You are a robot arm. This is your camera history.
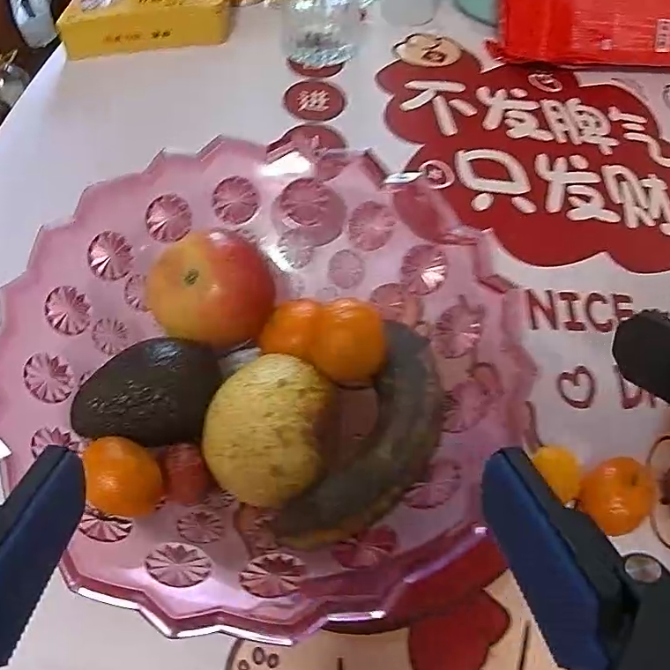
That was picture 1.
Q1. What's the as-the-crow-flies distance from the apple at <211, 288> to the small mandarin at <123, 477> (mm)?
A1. 107 millimeters.

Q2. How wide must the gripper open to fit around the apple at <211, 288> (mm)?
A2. 71 millimeters.

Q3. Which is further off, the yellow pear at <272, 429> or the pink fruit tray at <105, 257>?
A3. The pink fruit tray.

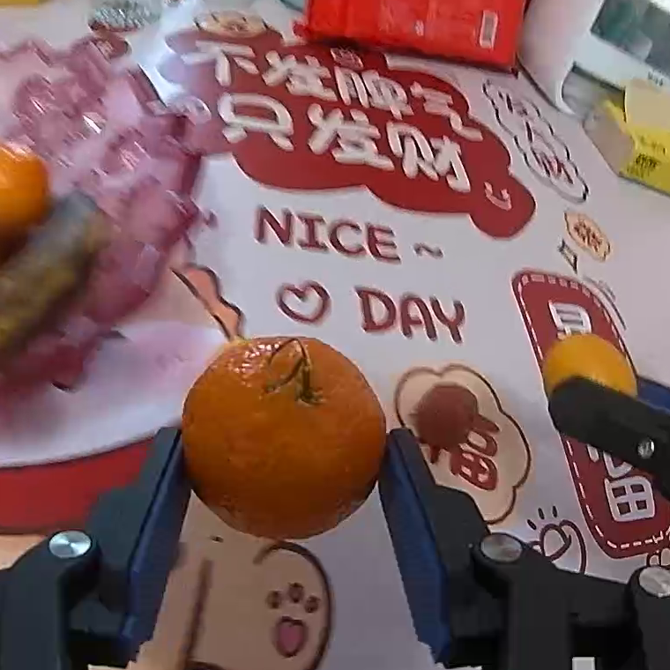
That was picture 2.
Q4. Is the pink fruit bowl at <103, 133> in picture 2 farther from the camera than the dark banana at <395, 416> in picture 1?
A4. Yes.

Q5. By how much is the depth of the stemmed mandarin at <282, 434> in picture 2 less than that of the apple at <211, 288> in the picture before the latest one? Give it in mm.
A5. 181 millimeters.

